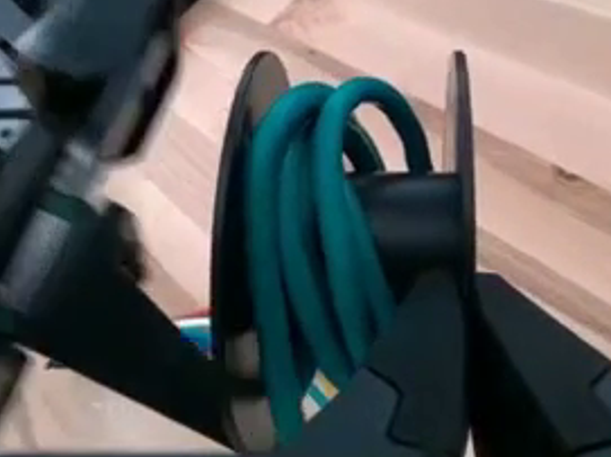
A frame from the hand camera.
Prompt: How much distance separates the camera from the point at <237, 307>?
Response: Roughly 4.3 inches.

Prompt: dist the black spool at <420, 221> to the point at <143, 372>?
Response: It's about 2.4 inches.

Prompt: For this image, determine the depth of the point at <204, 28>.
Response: The depth is 21.5 inches.

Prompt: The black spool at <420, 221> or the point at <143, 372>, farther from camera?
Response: The point at <143, 372> sits farther back.

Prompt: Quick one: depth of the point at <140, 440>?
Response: 14.3 inches, roughly.

